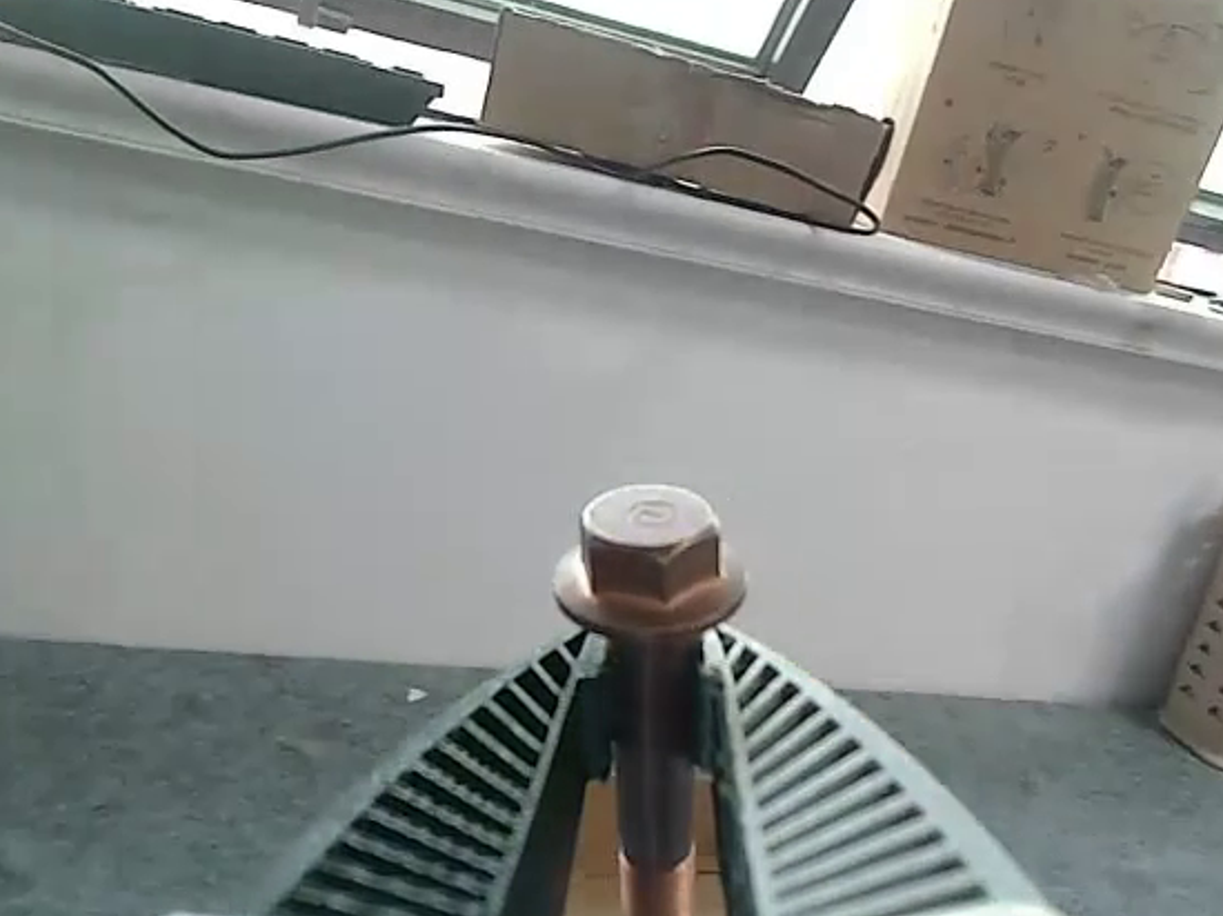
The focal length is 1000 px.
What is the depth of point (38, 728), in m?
0.429
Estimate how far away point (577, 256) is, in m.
0.488
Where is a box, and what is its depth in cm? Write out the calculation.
Position in the image: (1064, 94)
Edges: (901, 62), (1218, 130)
Size in pixels = sqrt((1218 - 901)^2 + (130 - 62)^2) = 324 px
Real size ≈ 18.5 cm
Depth = focal length * real size / size in pixels = 1000 * 18.5 / 324 = 57.1 cm
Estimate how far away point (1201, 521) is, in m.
0.652
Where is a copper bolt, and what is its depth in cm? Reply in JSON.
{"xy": [648, 579], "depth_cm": 11.5}
